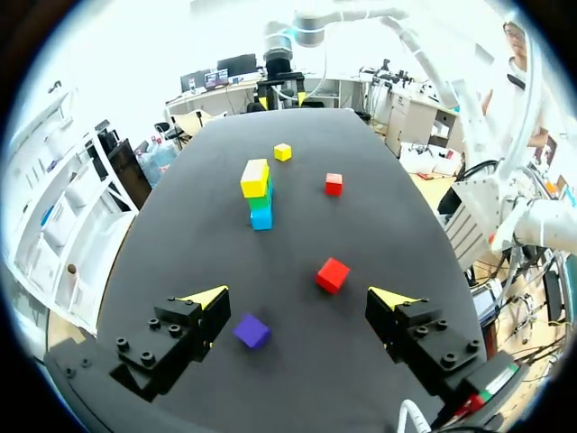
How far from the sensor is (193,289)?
0.792ft

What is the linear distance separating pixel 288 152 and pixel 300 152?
0.049m

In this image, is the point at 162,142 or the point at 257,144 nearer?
the point at 257,144

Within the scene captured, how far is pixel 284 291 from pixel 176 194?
353 millimetres

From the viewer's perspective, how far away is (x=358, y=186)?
383mm

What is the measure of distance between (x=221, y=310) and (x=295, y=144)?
50.2 cm

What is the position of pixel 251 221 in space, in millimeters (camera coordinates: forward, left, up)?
(300, 73, -1)

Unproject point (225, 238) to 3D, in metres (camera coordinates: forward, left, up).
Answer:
(0.304, 0.120, -0.030)

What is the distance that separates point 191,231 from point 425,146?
7.657ft

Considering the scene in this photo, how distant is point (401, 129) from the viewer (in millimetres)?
1674

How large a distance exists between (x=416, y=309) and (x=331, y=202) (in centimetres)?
29.6

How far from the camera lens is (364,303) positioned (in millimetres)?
225

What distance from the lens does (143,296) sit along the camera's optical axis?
0.223 m

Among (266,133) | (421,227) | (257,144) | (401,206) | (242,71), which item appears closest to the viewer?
(421,227)

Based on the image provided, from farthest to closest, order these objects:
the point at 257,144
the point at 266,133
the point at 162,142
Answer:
the point at 162,142
the point at 266,133
the point at 257,144

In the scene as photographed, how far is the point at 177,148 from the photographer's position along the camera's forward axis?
1.797 metres

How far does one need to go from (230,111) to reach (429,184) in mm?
2893

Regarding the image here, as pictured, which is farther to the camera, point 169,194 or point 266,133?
point 266,133

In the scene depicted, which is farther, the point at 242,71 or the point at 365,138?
the point at 242,71

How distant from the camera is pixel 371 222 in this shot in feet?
1.040

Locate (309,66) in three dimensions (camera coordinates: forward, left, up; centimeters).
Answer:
(207.5, -17.9, 223.2)

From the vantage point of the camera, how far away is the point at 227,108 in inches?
95.73

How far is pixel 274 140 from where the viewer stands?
0.539m
